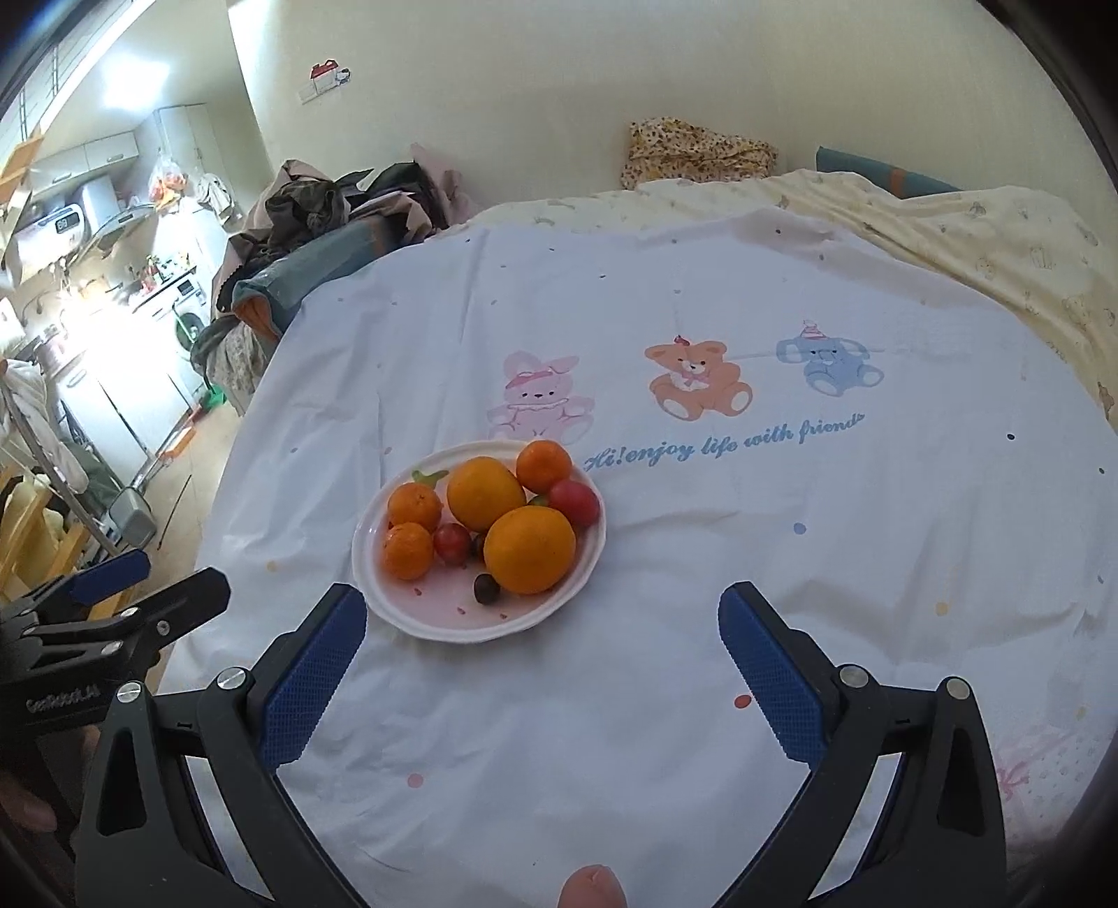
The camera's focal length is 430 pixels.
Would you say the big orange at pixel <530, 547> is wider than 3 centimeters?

Yep.

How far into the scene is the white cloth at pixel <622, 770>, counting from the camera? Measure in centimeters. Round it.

19 centimeters.

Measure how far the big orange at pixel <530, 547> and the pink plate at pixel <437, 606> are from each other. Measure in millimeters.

90 millimeters.

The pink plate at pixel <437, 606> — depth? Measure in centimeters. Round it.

30 centimeters.

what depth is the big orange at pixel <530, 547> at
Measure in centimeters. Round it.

27 centimeters.

